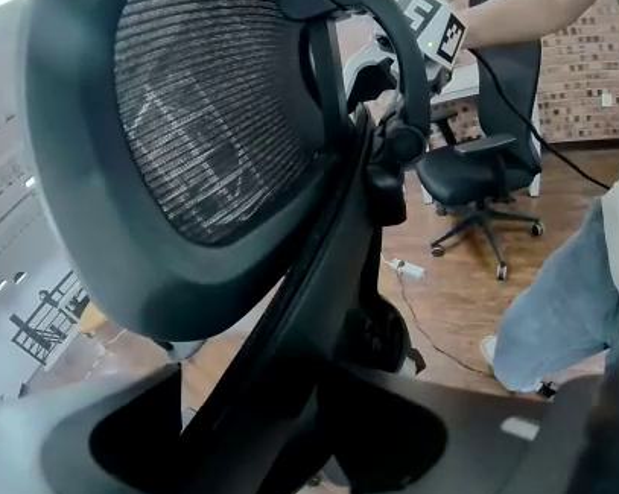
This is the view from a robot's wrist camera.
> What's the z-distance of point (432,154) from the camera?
1.30 meters
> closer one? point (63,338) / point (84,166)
point (84,166)
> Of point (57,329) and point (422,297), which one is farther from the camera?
point (57,329)
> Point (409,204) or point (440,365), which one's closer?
point (440,365)
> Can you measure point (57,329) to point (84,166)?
6.66 meters
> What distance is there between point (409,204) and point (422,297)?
0.86 meters
